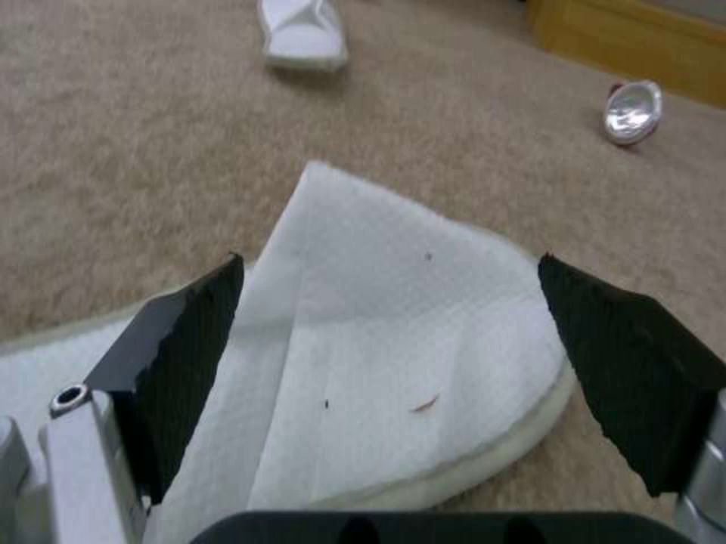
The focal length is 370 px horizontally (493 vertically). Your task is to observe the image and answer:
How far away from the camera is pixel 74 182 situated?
20.0 centimetres

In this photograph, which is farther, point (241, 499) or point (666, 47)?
point (666, 47)

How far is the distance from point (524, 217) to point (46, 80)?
35.4cm

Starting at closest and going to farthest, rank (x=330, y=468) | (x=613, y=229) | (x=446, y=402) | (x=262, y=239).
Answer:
(x=330, y=468), (x=446, y=402), (x=262, y=239), (x=613, y=229)

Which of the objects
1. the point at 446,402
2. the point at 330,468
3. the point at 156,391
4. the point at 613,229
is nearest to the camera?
the point at 156,391

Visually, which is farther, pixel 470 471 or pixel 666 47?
pixel 666 47

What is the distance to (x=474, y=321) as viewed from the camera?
17.9 cm

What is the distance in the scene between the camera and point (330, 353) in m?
0.155

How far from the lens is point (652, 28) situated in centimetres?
62.9

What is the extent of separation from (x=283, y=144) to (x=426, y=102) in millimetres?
183

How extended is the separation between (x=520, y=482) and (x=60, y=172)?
0.261 metres

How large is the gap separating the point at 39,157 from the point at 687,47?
90.0 cm

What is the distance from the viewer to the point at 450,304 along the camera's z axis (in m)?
0.180

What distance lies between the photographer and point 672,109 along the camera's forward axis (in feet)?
1.881

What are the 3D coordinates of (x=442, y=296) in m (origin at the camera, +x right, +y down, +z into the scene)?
(0.040, 0.009, 0.181)

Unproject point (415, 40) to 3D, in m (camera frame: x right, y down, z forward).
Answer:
(0.079, -0.259, 0.533)

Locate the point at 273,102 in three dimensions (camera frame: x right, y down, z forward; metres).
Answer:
(-0.076, -0.110, 0.311)

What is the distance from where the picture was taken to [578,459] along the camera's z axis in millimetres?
151

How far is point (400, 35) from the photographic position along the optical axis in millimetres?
534

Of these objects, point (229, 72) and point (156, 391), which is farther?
point (229, 72)

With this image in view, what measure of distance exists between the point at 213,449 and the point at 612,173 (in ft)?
1.278

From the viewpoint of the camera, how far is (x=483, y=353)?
16.8 cm

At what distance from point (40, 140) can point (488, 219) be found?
289 mm
